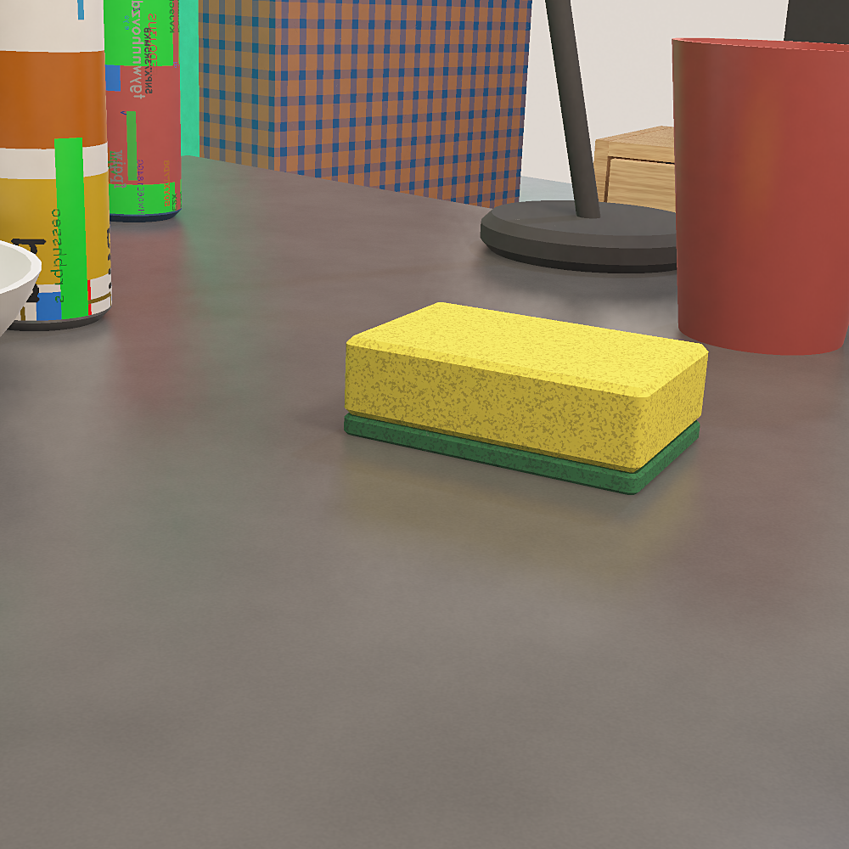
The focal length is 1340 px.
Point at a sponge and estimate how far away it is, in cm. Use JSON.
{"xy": [527, 394], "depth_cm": 36.0}
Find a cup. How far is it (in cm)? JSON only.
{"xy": [761, 193], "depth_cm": 47.8}
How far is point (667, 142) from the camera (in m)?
1.607
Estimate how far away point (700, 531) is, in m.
0.333
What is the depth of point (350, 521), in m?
0.329
